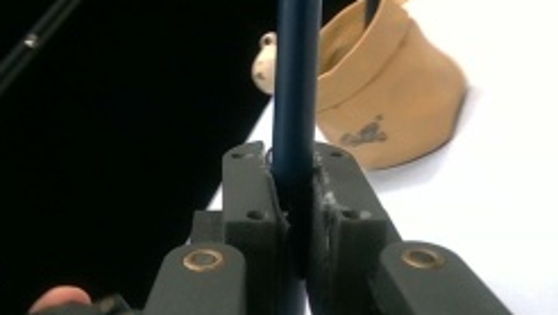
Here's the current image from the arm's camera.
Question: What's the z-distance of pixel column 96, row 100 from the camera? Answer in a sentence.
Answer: Pixel column 96, row 100 lies at roughly 1092 mm from the camera.

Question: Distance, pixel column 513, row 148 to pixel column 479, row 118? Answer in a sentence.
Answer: Pixel column 513, row 148 and pixel column 479, row 118 sit about 38 mm from each other.

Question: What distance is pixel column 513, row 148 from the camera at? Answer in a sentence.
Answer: The estimated depth of pixel column 513, row 148 from the camera is 235 mm.

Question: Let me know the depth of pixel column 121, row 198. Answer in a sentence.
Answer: The distance from the camera to pixel column 121, row 198 is 1098 mm.

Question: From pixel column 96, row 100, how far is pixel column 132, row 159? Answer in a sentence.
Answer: The actual distance between pixel column 96, row 100 and pixel column 132, row 159 is close to 153 mm.

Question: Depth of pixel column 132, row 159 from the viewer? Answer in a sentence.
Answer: Measured from the camera, pixel column 132, row 159 is 1116 mm away.

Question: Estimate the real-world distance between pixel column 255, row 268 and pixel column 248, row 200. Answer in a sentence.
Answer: The 3D distance between pixel column 255, row 268 and pixel column 248, row 200 comes to 12 mm.

